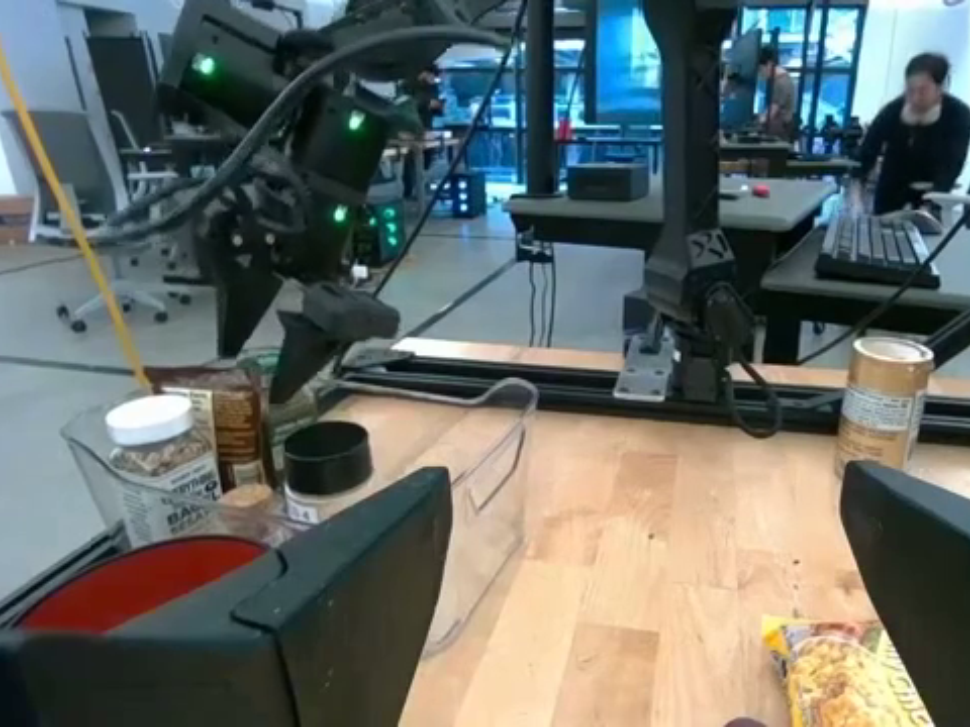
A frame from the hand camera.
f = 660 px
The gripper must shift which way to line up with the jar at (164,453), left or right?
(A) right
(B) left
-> (B)
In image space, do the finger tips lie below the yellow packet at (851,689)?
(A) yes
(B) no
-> (B)
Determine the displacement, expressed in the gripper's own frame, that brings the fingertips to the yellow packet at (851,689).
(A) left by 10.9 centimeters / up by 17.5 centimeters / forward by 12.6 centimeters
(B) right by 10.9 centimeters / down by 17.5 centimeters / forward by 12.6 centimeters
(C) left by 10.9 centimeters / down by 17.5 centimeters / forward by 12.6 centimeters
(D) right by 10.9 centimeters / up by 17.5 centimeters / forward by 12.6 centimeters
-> (B)
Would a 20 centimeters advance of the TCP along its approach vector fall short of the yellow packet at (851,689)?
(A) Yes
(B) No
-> (B)
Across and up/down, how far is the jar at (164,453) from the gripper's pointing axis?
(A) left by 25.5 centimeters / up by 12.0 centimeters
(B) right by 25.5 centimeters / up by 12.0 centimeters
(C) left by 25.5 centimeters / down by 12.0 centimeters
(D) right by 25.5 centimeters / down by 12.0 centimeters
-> (C)
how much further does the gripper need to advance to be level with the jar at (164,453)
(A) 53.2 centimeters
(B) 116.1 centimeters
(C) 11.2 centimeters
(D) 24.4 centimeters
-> (D)
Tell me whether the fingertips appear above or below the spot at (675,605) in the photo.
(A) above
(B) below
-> (A)
